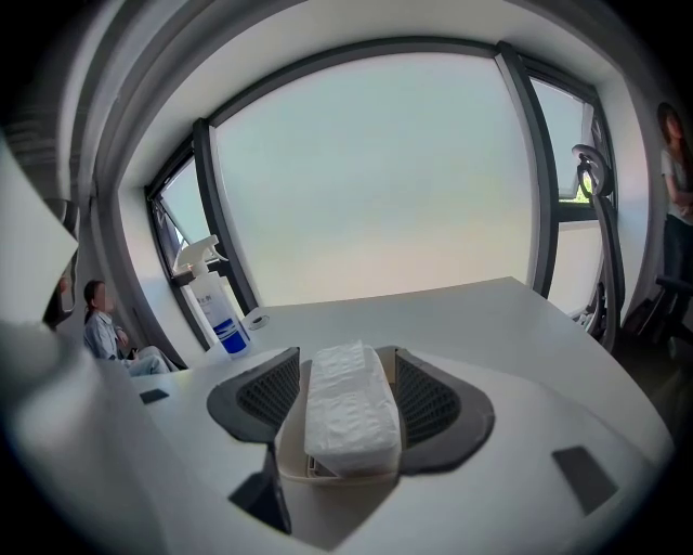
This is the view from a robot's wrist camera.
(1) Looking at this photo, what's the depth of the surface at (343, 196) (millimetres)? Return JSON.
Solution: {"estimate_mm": 691}
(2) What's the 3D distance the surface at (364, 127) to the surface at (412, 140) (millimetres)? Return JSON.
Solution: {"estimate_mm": 211}
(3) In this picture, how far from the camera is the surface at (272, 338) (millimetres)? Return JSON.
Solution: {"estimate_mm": 344}
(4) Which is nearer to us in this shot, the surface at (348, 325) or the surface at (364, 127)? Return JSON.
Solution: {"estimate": "surface at (348, 325)"}
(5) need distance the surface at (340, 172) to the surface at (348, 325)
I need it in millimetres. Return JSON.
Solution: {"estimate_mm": 637}
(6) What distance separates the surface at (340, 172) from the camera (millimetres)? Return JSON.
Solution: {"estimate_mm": 655}
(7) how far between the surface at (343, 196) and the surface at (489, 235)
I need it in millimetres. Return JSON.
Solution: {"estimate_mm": 711}
